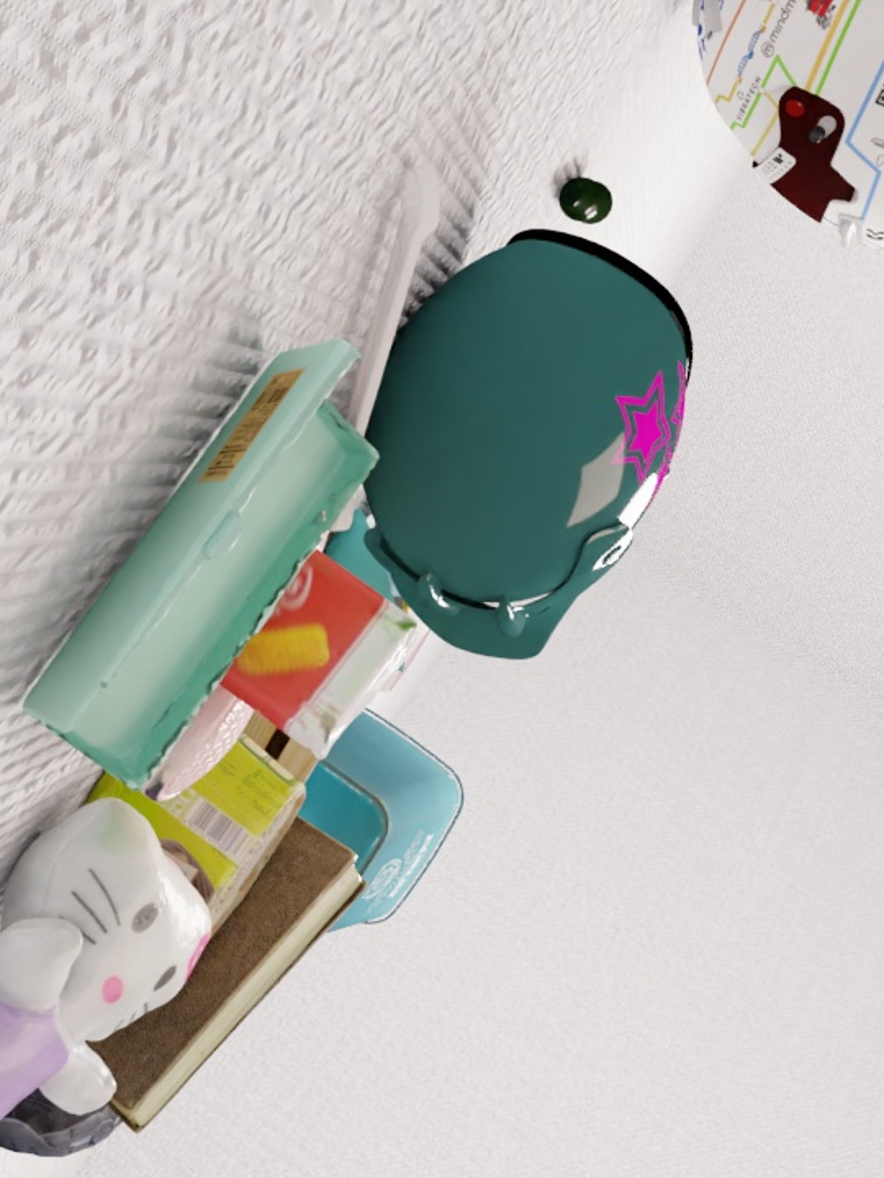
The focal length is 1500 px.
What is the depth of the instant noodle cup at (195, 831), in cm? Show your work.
Opposite edges: (102, 775), (234, 909)
Physical span ≈ 11.3 cm
Span in pixels = √((234 - 102)² + (909 - 775)²) = 188 px
Depth = focal length × physical span / span in pixels = 1500 × 11.3 / 188 = 90.2 cm
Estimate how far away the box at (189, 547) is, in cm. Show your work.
Opposite edges: (357, 350), (72, 746)
Physical span ≈ 20.0 cm
Span in pixels = √((357 - 72)² + (746 - 350)²) = 488 px
Depth = focal length × physical span / span in pixels = 1500 × 20.0 / 488 = 61.5 cm
